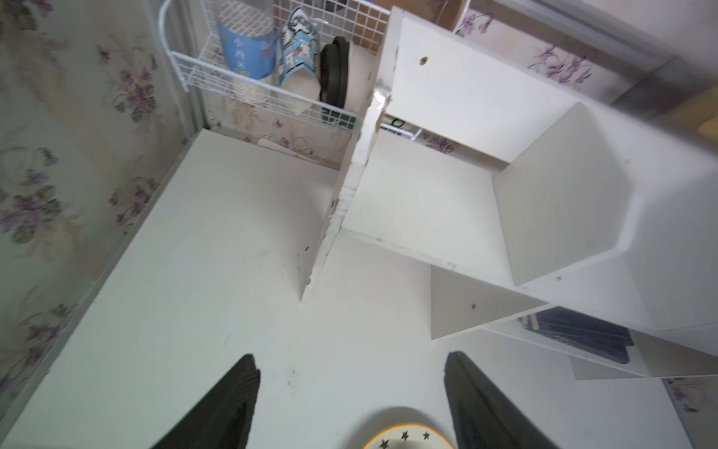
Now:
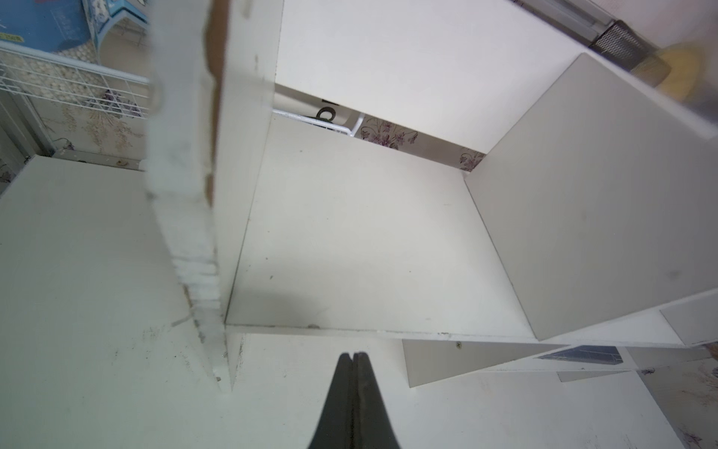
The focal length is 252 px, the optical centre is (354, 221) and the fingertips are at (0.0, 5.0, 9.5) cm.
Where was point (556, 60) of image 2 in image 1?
[558, 106]
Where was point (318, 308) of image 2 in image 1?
[381, 228]
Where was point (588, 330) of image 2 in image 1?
[549, 284]
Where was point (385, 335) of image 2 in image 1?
[416, 256]
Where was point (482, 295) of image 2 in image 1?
[482, 251]
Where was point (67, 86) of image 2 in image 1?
[256, 95]
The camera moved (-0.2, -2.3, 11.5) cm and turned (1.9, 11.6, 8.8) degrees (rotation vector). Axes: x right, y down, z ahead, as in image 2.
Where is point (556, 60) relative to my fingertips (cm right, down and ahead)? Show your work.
In image 1: (558, 106)
Lens distortion: small
Corrected for the turn = (558, 106) rotated by (-1.9, -11.6, -8.8) degrees = (467, 107)
Parallax in x = 467 - 556 = -89 px
Pixels from centre = 467 - 354 = 113 px
Depth = (focal length * move right - pixels from centre * move ahead) / parallax = (252 * (-0.2) - 113 * 11.5) / (-89) = (-50.4 - 1299.5) / (-89) = -1349.9 / (-89) = 15.2 cm
Right of the camera ~ 12.2 cm
Down from the camera ~ -9.1 cm
Offset = (right, down, depth) - fingertips = (12.2, -9.1, 15.2) - (0.0, 5.0, 9.5) = (12.2, -14.1, 5.7) cm
Between the fingers? no
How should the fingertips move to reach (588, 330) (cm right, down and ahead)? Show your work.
In image 1: (549, 284)
Lens distortion: small
Corrected for the turn = (549, 284) rotated by (-1.9, -11.6, -8.8) degrees = (485, 261)
Parallax in x = 485 - 588 = -103 px
Pixels from centre = 485 - 354 = 131 px
Depth = (focal length * move right - pixels from centre * move ahead) / parallax = (252 * (-0.2) - 131 * 11.5) / (-103) = (-50.4 - 1506.5) / (-103) = -1556.9 / (-103) = 15.1 cm
Right of the camera ~ 14.0 cm
Down from the camera ~ 6.1 cm
Offset = (right, down, depth) - fingertips = (14.0, 6.1, 15.1) - (0.0, 5.0, 9.5) = (14.0, 1.1, 5.6) cm
Between the fingers? no
